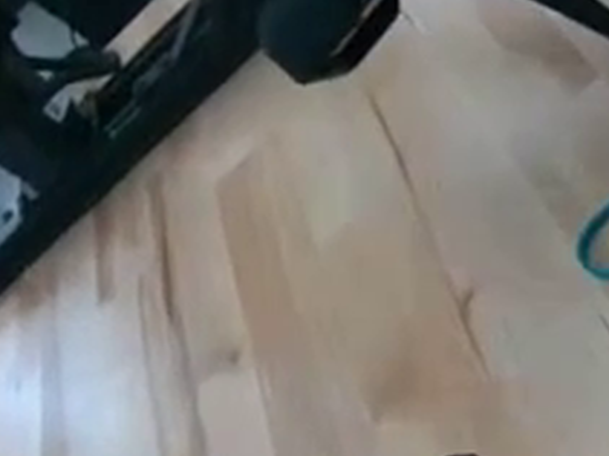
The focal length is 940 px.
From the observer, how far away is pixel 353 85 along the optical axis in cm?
45.6

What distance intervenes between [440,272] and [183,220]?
195mm

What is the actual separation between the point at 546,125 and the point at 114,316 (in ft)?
0.819

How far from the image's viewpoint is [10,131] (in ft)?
1.843

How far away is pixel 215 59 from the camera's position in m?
0.547

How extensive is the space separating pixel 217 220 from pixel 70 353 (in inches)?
4.15

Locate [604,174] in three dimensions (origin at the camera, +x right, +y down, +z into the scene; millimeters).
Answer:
(101, -19, 307)

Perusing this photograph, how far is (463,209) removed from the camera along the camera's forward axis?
34.9 cm

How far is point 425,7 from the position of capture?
45.0 cm

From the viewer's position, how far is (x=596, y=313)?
0.908 ft

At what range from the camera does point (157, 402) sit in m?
0.421

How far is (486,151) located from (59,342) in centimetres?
26.8

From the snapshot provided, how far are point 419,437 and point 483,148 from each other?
120 mm

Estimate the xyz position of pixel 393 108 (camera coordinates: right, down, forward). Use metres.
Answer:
(0.041, -0.052, 0.421)

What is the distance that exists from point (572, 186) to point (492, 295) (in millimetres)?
47

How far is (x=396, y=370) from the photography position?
326mm

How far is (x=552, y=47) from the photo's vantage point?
365 millimetres

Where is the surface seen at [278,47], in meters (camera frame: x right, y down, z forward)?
(-0.007, -0.058, 0.320)
